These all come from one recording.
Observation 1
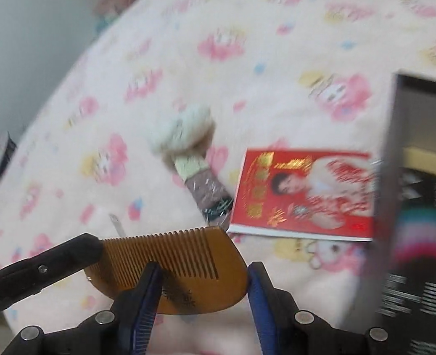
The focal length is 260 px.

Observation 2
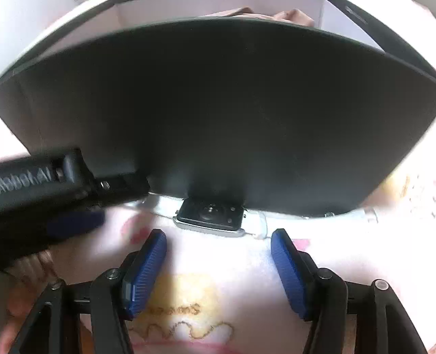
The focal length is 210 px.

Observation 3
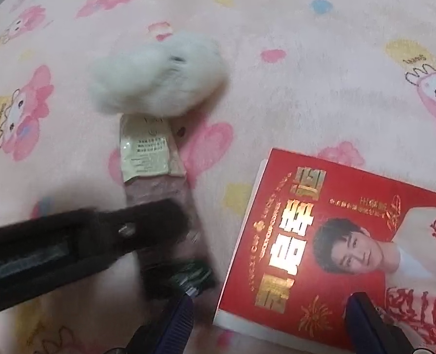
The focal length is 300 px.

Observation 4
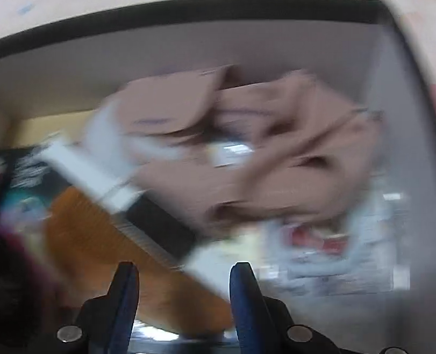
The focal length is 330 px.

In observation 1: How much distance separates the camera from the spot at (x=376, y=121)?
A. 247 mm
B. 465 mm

A

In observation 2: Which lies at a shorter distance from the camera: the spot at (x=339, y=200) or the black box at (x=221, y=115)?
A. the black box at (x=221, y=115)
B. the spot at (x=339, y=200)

A

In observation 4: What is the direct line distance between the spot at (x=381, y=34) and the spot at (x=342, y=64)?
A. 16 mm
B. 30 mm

B

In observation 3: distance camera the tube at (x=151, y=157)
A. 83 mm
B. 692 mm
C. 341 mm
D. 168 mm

D

